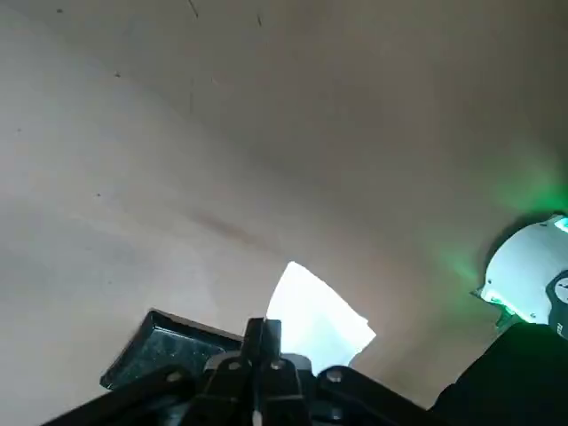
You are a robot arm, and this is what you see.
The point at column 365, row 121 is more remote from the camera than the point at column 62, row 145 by 3.1 inches.
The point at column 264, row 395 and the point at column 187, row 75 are 11.4 inches apart.
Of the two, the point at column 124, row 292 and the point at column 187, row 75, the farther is the point at column 124, row 292.
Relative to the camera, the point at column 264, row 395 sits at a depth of 3.6 inches.
